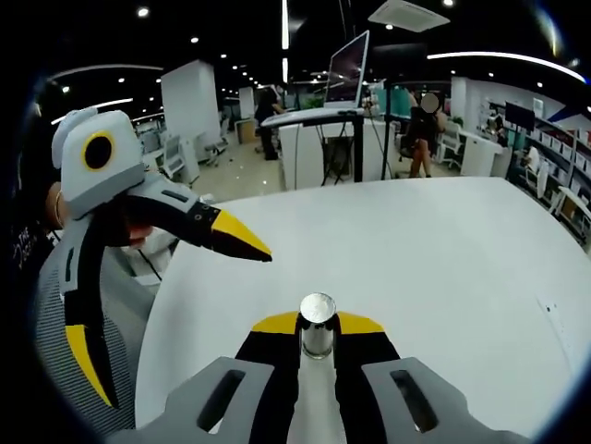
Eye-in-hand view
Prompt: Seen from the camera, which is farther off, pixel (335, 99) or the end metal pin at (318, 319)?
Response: pixel (335, 99)

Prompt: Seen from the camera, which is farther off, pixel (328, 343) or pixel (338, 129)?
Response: pixel (338, 129)

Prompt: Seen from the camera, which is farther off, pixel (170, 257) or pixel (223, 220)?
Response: pixel (170, 257)

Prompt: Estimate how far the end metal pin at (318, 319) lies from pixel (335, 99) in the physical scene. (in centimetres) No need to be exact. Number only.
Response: 66

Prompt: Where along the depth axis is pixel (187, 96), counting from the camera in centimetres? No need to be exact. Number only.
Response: 266

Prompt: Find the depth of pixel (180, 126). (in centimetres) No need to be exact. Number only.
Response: 293

